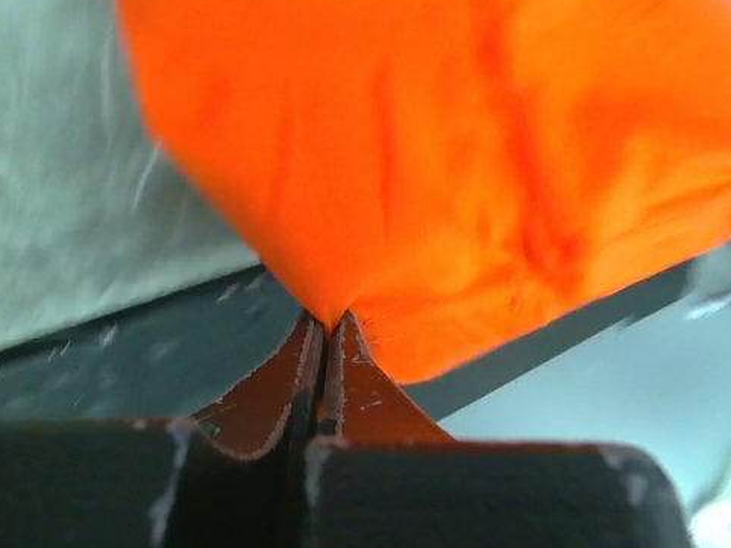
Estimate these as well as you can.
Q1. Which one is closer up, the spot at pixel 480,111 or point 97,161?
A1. Point 97,161.

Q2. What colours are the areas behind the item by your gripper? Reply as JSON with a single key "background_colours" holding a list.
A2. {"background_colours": ["pale grey-green", "dark grey", "light grey"]}

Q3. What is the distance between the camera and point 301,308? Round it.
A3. 23 centimetres.

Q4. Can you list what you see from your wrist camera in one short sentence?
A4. I see a bright orange piece of fabric, my dark gripper with reddish-brown tips, and a blurry background of pale and dark grey areas.

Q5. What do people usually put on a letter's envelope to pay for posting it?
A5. A postage stamp

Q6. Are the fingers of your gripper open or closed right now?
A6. Closed, or nearly so

